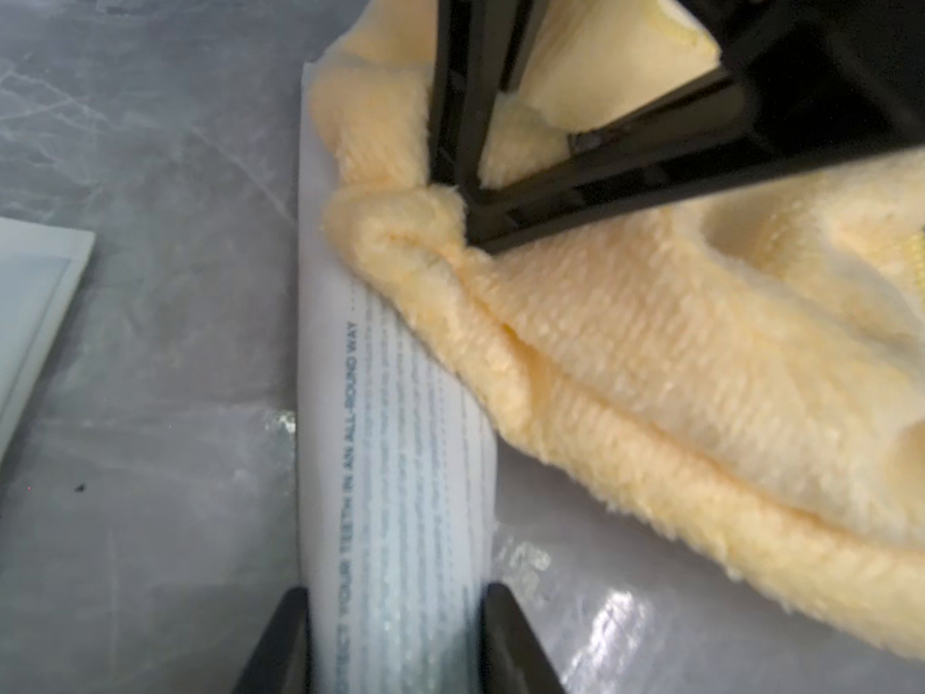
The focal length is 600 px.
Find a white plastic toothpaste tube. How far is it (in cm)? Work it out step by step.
Position in the image: (397, 439)
Endpoints: (298, 467), (494, 467)
Apparent size = 494 - 298 = 196 px
Actual size ≈ 3.2 cm
Distance from the camera = focal length * actual size / apparent size = 600 * 3.2 / 196 = 9.8 cm
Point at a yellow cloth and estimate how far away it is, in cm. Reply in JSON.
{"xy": [706, 350], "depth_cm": 9.0}
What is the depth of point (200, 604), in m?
0.097
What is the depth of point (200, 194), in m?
0.124
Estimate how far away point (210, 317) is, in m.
0.114
